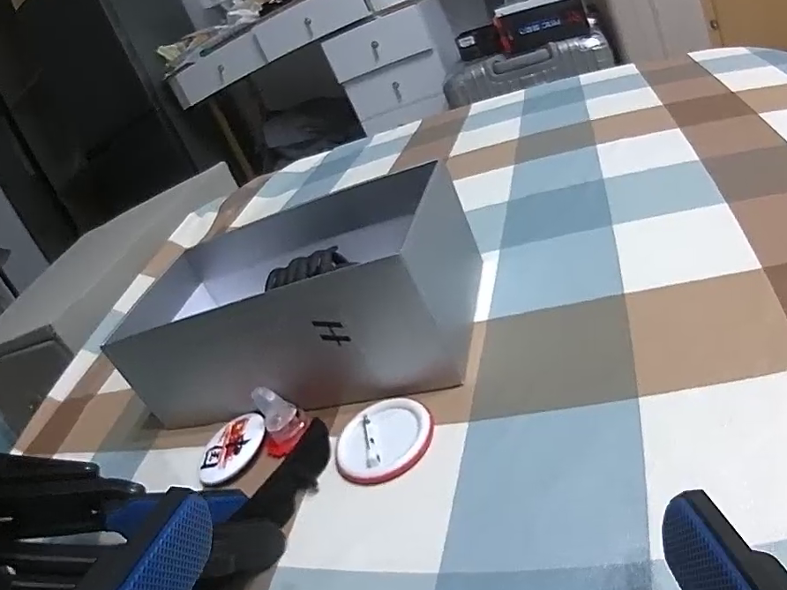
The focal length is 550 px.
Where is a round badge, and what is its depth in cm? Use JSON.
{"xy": [383, 441], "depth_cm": 20.6}
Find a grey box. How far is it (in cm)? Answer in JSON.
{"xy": [383, 325], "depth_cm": 20.5}
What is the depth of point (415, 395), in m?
0.226
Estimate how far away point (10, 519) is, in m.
0.136
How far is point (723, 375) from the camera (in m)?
0.171
